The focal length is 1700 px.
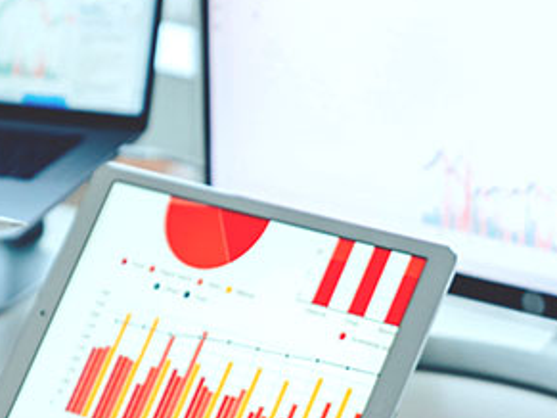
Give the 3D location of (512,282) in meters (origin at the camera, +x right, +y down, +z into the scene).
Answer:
(0.19, 0.06, 1.41)

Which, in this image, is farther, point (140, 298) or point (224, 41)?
point (224, 41)

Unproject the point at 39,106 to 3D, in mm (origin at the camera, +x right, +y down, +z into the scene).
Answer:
(-239, -102, 1699)

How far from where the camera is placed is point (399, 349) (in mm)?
1162

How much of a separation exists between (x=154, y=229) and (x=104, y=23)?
0.44 meters

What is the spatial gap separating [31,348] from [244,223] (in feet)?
0.62

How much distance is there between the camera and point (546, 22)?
1334 mm

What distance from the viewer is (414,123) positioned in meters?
1.43

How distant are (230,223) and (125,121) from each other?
44 cm

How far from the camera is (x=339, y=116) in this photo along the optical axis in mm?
1467

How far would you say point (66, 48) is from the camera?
66.4 inches

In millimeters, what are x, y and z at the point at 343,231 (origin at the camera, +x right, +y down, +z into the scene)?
(47, 16, 1220)

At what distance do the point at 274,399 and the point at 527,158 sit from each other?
322mm

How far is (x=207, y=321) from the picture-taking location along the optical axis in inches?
48.7

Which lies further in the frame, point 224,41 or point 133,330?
point 224,41

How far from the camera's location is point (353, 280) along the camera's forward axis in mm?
1204

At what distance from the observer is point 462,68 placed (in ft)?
4.54

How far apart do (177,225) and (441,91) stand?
0.26 m

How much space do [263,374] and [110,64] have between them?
56 centimetres

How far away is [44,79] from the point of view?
5.56 feet

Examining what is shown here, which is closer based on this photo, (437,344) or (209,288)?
(209,288)
